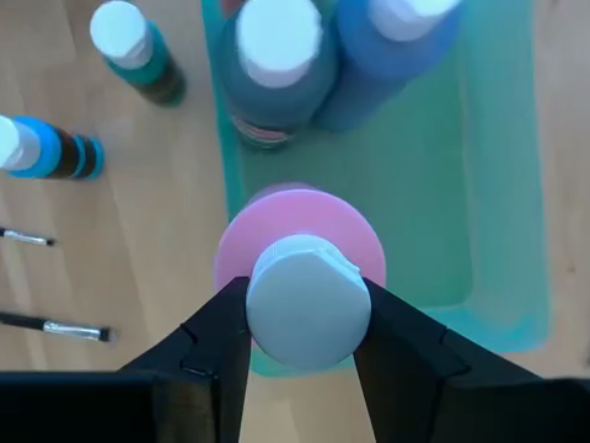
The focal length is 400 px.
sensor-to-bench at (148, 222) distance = 28.9 centimetres.
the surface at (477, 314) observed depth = 30.6 centimetres.
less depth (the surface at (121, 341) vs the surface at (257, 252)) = The surface at (257, 252).
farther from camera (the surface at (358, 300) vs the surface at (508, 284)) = The surface at (508, 284).
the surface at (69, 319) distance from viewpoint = 28.8 centimetres.
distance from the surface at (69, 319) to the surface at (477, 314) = 30.8 centimetres.
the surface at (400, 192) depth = 30.5 centimetres.
